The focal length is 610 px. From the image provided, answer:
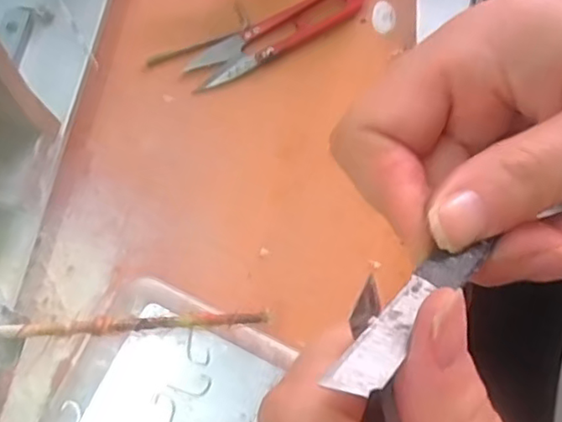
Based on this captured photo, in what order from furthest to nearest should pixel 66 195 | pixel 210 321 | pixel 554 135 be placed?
pixel 66 195 → pixel 210 321 → pixel 554 135

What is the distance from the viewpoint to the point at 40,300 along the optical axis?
0.29 meters

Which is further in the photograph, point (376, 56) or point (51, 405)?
point (376, 56)

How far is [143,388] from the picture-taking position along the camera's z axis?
27.8 cm

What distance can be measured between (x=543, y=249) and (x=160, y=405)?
0.624ft

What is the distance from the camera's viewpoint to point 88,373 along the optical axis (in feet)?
0.92

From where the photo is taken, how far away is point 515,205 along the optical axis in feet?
0.47

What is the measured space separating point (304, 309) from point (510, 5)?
172 millimetres

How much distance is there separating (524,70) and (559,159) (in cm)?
2.5

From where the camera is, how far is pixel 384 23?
0.33 m

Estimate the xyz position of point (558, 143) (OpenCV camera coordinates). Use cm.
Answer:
(6.6, -1.6, 14.1)

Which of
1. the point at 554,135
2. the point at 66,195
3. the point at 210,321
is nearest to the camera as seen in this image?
the point at 554,135

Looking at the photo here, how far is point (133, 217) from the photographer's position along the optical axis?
299 mm

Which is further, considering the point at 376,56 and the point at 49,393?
the point at 376,56

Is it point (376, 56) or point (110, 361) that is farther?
point (376, 56)

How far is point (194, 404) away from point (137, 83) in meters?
0.16

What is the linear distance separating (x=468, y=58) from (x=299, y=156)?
0.16m

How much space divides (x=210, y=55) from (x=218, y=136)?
0.148ft

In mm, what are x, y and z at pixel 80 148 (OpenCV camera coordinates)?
(-98, -31, 305)

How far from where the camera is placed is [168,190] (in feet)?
0.99

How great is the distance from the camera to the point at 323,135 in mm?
309

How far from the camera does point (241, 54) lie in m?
0.32

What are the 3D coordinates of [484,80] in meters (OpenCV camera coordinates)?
(0.051, -0.033, 0.150)
